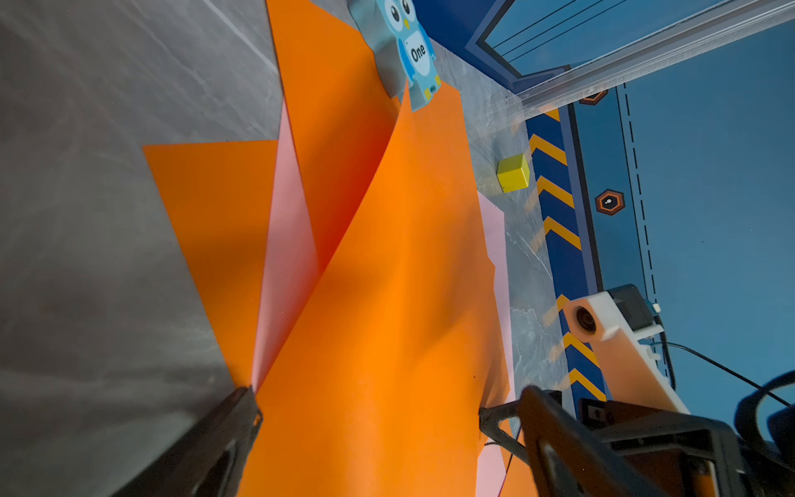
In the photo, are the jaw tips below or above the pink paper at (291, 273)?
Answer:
below
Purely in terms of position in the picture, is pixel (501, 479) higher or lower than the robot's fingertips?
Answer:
lower
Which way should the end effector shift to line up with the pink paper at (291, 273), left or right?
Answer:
left
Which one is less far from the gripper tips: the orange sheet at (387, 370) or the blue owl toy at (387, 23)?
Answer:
orange sheet
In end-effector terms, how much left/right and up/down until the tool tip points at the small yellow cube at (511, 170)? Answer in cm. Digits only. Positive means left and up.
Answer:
-15.0, +1.1
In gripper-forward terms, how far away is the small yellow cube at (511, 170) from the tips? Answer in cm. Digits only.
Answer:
27.6
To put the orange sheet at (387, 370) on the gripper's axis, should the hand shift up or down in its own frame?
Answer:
down
